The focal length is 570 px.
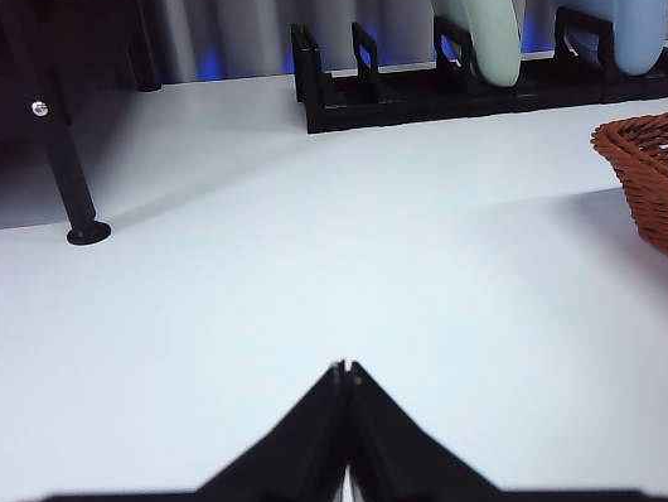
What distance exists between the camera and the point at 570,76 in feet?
2.024

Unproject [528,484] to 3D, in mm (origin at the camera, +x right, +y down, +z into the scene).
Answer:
(78, 93, 226)

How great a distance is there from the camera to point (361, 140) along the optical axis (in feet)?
1.786

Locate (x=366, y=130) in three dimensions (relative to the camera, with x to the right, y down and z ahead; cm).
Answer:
(3.2, -11.9, 56.7)

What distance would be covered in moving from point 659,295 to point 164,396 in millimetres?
274

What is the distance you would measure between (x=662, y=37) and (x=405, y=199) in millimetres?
322

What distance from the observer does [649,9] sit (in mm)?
518

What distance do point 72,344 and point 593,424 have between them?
0.264 metres

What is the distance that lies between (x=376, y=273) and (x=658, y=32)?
0.397m

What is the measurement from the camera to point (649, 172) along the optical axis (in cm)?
31.6

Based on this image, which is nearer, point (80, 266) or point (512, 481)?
point (512, 481)

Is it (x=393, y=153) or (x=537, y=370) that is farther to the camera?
(x=393, y=153)

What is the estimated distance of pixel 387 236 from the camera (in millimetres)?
392

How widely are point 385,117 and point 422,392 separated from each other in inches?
14.24

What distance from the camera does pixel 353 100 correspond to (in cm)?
57.9

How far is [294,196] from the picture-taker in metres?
0.452

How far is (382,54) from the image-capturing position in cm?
79.0

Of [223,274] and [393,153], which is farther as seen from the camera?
[393,153]

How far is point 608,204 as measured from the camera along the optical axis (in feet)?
1.363

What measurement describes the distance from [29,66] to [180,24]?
1.338ft

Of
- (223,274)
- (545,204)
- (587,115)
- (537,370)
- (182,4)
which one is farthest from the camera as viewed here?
(182,4)

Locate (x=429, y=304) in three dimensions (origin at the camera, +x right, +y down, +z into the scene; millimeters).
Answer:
(55, 31, 326)

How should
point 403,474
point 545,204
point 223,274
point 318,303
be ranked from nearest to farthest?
point 403,474, point 318,303, point 223,274, point 545,204
